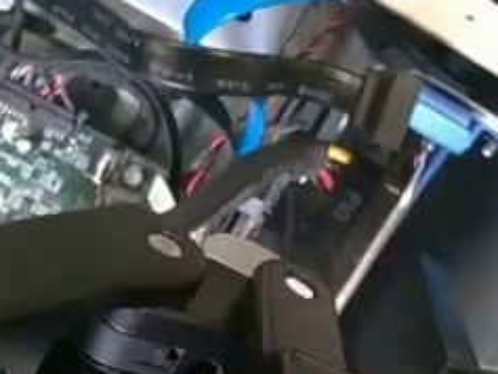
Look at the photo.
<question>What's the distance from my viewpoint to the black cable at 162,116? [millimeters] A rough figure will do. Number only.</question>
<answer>306</answer>
